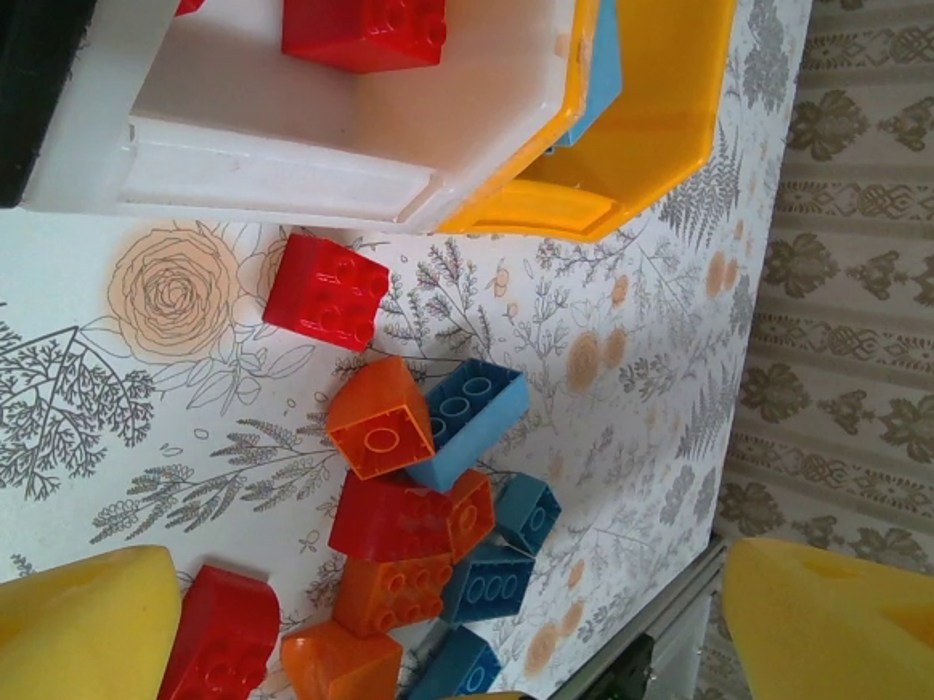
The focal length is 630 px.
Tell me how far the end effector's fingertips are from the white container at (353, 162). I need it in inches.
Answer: 4.6 inches.
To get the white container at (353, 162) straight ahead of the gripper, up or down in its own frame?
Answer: Up.
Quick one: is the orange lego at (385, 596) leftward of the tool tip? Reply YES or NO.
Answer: YES.
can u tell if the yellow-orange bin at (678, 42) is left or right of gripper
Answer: Right.
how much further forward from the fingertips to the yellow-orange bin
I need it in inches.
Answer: 8.7 inches.
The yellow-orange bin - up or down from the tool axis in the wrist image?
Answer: Up.
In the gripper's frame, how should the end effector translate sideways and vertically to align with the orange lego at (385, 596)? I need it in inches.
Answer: Left by 0.9 inches, down by 5.3 inches.
